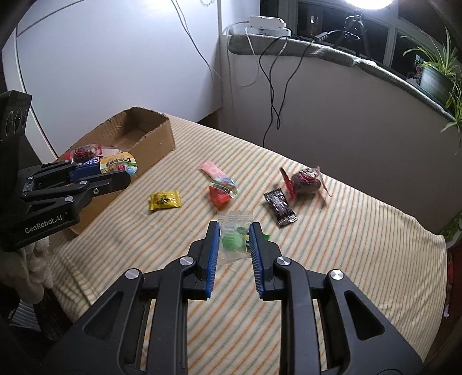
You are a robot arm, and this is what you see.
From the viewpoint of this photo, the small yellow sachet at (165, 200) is 0.236 m away.
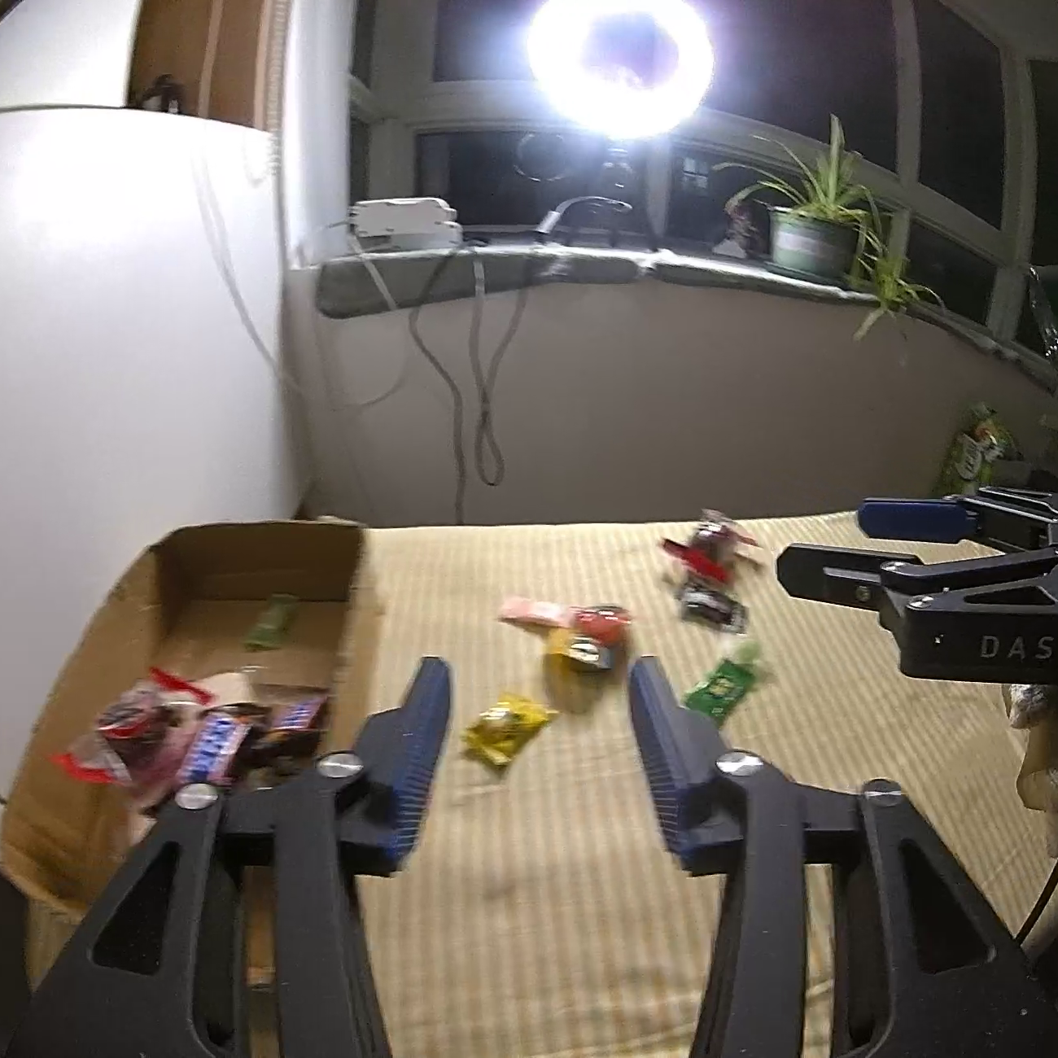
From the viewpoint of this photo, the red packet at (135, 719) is 0.154 m away.
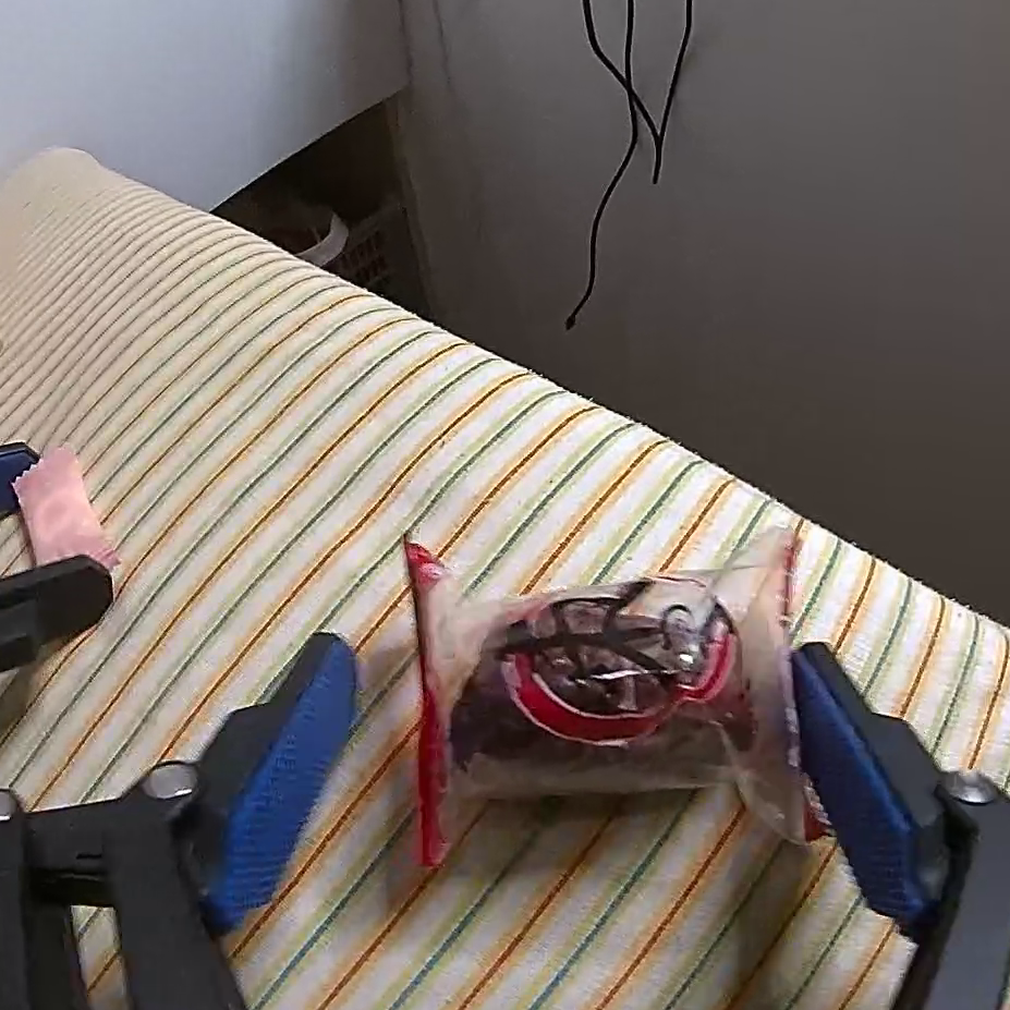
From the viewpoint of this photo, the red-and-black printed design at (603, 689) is 0.087 m away.
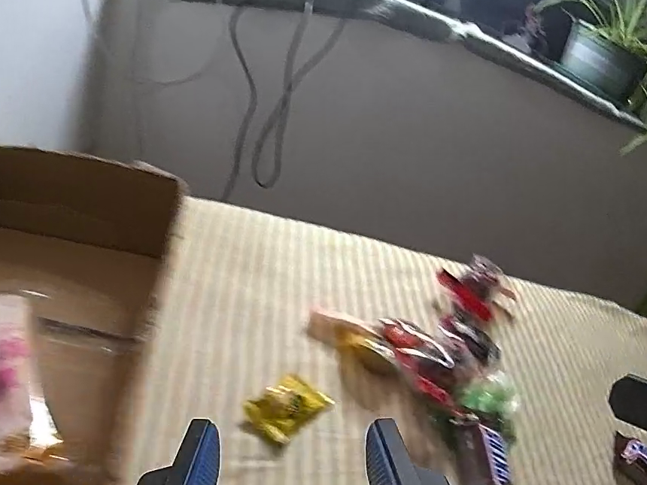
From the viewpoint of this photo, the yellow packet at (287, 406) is 0.236 m away.
